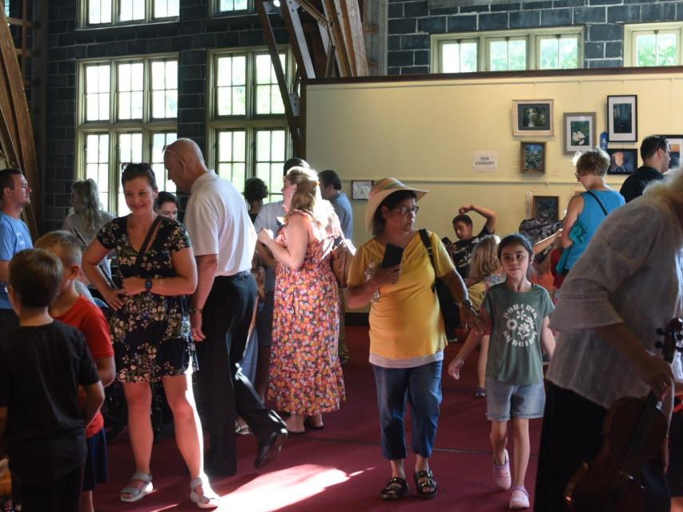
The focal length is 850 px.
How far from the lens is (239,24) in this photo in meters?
12.3

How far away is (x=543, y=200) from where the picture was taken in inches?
362

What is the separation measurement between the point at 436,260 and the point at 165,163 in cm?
148

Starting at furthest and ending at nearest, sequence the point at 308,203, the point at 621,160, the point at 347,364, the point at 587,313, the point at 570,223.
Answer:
the point at 621,160 → the point at 347,364 → the point at 570,223 → the point at 308,203 → the point at 587,313

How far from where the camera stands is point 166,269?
3.78 metres

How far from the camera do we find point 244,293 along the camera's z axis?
428 cm

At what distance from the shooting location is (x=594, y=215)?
577 cm

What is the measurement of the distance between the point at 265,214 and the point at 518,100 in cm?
435

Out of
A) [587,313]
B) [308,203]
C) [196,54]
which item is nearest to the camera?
[587,313]

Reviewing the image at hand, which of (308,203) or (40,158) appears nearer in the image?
(308,203)

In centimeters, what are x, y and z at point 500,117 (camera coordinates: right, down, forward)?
(174, -152, 931)

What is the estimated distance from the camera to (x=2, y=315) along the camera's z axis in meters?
4.77

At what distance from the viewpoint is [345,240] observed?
17.6 ft

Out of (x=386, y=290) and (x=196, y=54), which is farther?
(x=196, y=54)

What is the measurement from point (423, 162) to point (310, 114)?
144cm

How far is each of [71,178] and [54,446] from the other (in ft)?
37.4

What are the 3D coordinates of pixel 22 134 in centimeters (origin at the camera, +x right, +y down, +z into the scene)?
(-382, -145, 1020)

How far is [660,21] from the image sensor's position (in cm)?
1051

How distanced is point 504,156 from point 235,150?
184 inches

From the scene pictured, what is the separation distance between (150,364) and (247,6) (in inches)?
371

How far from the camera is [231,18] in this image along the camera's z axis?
12249 mm

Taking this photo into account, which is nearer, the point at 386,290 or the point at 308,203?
the point at 386,290

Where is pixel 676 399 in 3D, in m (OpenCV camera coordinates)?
(1.08, 0.46, 2.74)
